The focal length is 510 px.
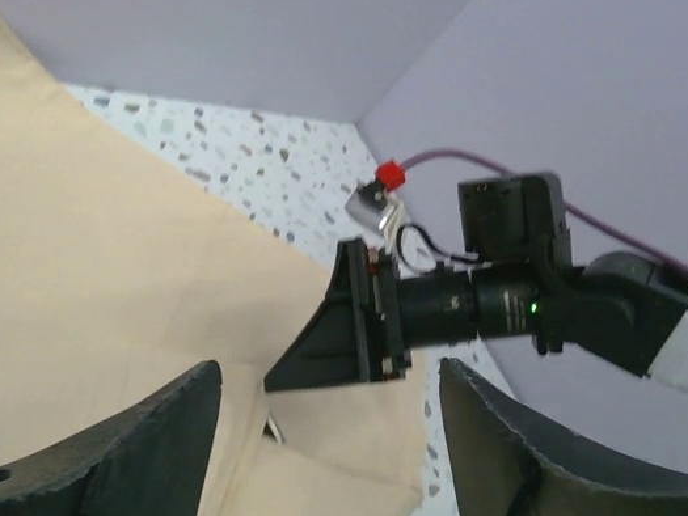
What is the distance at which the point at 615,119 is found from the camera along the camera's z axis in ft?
2.102

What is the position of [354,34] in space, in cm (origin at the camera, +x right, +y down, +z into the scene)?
(1.4, -30.0, 70.0)

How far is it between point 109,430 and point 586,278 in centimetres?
30.2

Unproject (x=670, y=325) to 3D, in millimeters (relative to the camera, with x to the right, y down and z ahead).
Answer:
(195, 40, 295)

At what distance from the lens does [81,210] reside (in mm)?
466

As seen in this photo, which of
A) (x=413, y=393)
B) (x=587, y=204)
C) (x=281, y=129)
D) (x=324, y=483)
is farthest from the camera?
(x=281, y=129)

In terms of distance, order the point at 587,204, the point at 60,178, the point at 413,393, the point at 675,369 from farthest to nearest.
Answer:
the point at 587,204, the point at 413,393, the point at 60,178, the point at 675,369

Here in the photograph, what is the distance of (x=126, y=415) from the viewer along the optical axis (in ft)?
0.332

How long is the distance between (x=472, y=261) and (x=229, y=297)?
25.8cm

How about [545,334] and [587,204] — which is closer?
[545,334]

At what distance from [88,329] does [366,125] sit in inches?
24.10

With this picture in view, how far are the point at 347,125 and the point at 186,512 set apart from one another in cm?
82.3

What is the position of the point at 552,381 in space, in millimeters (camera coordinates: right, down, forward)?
(302, 179, 721)

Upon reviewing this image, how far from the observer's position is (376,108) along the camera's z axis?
0.876 meters

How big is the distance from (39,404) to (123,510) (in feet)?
1.102

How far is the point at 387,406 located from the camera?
57.3 centimetres

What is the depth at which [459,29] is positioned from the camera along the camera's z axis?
2.516ft

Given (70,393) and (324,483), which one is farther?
(324,483)

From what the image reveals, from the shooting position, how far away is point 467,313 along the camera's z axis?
354 mm

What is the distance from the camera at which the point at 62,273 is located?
1.384ft

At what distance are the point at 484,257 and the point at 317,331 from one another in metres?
0.128

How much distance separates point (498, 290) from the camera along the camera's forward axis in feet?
1.131

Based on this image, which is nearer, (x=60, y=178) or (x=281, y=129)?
(x=60, y=178)
